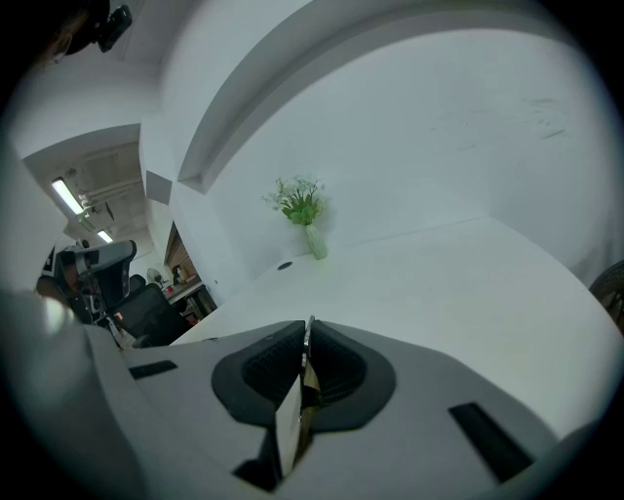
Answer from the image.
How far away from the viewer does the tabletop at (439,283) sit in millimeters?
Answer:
Estimated at 199 mm.
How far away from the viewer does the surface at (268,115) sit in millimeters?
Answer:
Estimated at 455 mm.
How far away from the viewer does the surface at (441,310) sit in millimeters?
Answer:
Estimated at 160 mm.
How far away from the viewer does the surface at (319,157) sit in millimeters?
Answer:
Estimated at 445 mm.
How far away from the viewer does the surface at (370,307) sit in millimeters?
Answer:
Estimated at 232 mm.
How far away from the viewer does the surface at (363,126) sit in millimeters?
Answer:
Estimated at 343 mm.
